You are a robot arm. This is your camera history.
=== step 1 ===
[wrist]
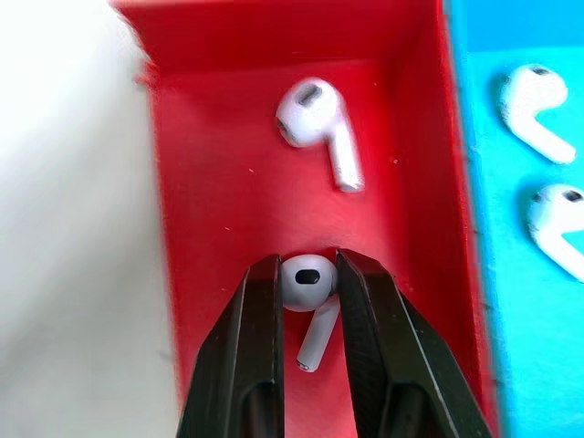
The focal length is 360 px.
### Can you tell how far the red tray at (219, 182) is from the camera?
Looks like 10.8 centimeters.

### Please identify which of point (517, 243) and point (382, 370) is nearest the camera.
I'd say point (382, 370).

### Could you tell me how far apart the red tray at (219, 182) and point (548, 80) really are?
That's roughly 10.2 centimeters.

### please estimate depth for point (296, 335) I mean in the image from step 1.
I'd say 10.7 centimeters.

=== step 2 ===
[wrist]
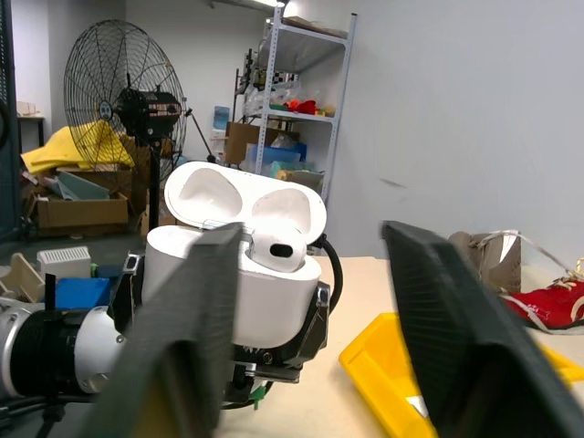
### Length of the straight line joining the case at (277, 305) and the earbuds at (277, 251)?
That's roughly 2.3 centimeters.

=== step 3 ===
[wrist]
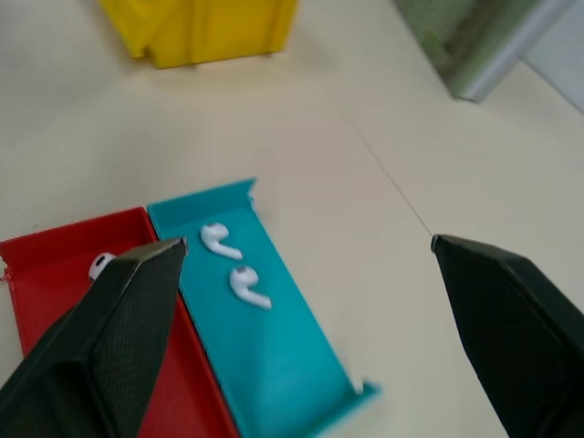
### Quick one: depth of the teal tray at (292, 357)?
Its depth is about 21.9 centimeters.

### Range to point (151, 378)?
It's roughly 7.5 centimeters from the lens.

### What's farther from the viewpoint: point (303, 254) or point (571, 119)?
Point (571, 119), I'd say.

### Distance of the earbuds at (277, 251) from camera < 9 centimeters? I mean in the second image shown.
No

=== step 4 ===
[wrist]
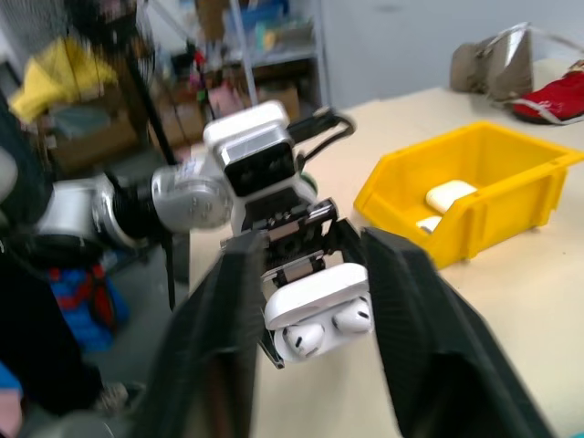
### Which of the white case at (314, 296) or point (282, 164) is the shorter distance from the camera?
The white case at (314, 296) is closest.

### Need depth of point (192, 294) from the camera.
It's roughly 7.0 centimeters from the lens.

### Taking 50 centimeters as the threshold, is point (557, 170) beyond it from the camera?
No

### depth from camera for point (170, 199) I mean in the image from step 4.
Close to 29.0 centimeters.

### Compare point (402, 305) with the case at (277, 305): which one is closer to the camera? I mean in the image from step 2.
point (402, 305)

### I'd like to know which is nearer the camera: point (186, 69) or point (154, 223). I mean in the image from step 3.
That would be point (154, 223).

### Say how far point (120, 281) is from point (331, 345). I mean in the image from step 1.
~6.9 centimeters

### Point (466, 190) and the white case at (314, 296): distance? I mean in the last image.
Somewhere around 31.5 centimeters.

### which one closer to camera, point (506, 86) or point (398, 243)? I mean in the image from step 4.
Point (398, 243), I think.

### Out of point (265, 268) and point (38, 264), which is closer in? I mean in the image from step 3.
I'd say point (38, 264).

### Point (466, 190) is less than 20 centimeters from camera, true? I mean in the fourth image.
No

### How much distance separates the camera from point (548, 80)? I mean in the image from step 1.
10.5 centimeters, roughly.

